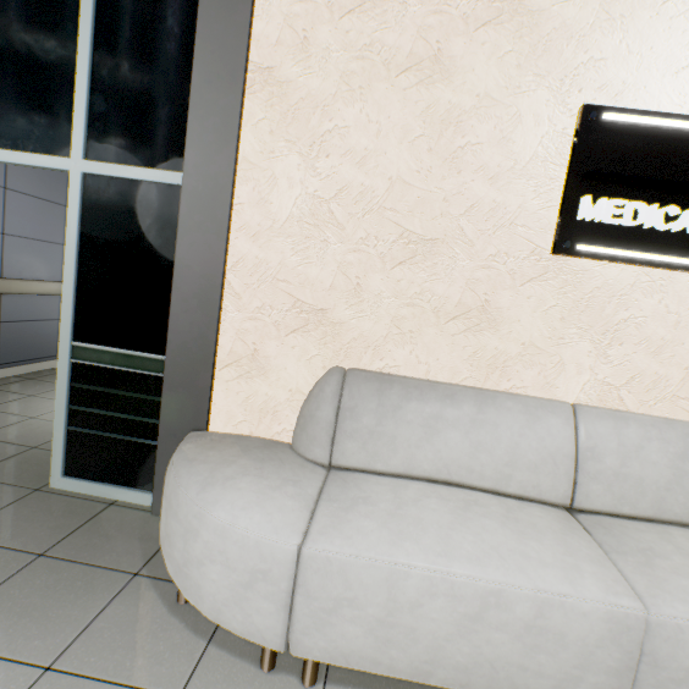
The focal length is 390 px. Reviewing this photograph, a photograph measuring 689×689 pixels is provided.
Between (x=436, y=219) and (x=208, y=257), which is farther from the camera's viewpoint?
(x=208, y=257)

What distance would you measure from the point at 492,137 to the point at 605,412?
60.9 inches

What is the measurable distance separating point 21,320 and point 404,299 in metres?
4.91

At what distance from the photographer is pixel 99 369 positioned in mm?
2509

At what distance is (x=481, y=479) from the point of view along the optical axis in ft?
6.28

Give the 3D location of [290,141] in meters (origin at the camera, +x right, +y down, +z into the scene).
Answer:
(-0.30, -1.12, 2.15)

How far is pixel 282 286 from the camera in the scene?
2239mm

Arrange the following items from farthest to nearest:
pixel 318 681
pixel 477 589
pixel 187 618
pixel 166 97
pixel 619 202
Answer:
pixel 166 97
pixel 619 202
pixel 187 618
pixel 318 681
pixel 477 589

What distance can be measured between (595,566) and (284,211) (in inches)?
85.6

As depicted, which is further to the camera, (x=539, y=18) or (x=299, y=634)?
(x=539, y=18)

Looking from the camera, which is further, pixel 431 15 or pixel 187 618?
pixel 431 15

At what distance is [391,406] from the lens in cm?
201

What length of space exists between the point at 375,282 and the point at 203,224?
103 centimetres

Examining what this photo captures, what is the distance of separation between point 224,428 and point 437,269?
1.55m

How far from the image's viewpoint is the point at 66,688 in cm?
141

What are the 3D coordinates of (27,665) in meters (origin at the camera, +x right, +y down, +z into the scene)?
(-1.15, 1.17, 1.48)

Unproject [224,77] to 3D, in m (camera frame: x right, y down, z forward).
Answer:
(-0.65, -1.44, 2.13)

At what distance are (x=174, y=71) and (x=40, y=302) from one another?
404cm

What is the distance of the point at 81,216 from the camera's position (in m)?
2.41

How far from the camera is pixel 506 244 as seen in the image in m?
2.07

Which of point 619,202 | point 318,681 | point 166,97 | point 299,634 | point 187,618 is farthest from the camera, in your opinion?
point 166,97

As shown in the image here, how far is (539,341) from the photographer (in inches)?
82.9

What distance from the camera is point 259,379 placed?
2314mm
